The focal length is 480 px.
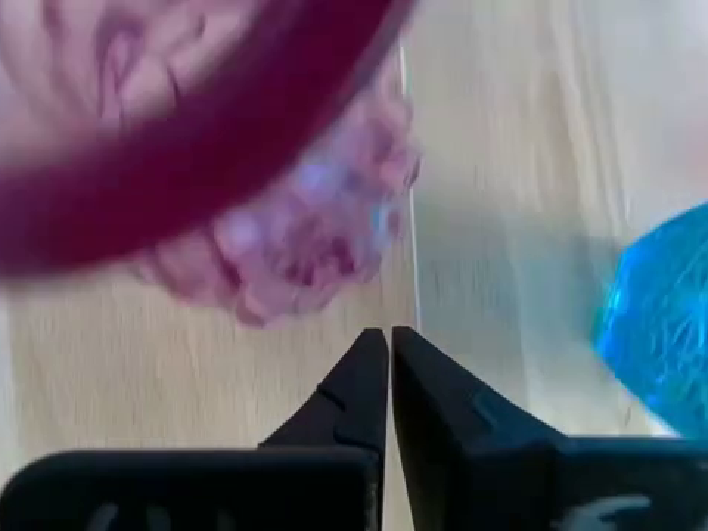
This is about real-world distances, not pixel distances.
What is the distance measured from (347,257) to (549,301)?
0.076 metres

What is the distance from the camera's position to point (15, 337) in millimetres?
135

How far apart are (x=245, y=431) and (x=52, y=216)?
89mm

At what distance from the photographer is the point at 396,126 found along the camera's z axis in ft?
0.565

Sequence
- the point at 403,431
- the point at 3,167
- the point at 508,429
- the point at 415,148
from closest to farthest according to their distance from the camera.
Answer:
the point at 508,429
the point at 403,431
the point at 3,167
the point at 415,148

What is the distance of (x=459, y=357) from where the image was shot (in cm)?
17.6

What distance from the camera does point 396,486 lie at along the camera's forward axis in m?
0.133

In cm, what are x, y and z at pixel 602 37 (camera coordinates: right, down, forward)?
(9.1, -8.3, 17.6)

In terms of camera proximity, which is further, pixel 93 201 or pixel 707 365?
pixel 93 201

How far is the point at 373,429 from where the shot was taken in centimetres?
6.2

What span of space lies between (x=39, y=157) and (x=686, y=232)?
0.195 m

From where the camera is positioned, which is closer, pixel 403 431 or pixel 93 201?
pixel 403 431

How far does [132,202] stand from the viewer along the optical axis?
0.488 feet

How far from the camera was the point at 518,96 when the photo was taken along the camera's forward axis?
17.5 cm

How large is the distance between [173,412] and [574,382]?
14.1 centimetres

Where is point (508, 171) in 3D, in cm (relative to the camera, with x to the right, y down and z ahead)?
(5.6, -3.4, 17.6)

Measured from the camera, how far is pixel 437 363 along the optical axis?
0.083 m
